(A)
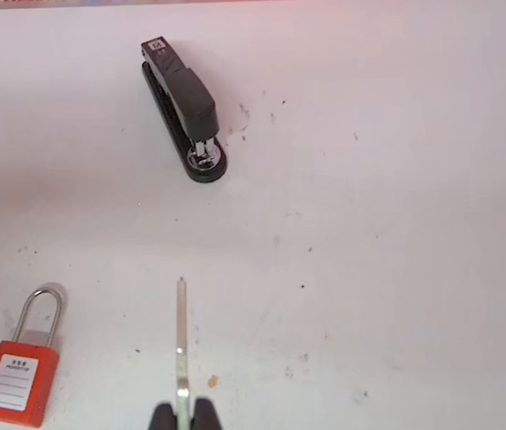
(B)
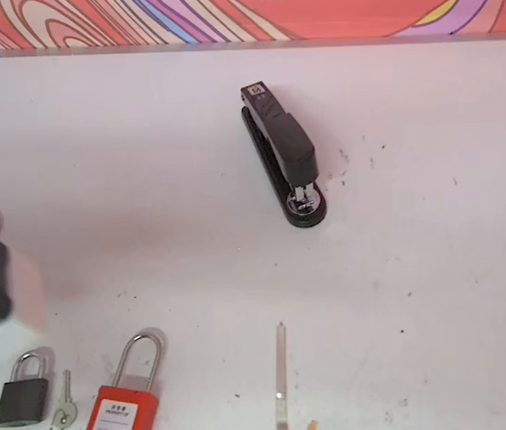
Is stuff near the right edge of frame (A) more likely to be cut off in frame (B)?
Yes.
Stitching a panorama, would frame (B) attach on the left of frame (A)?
Yes.
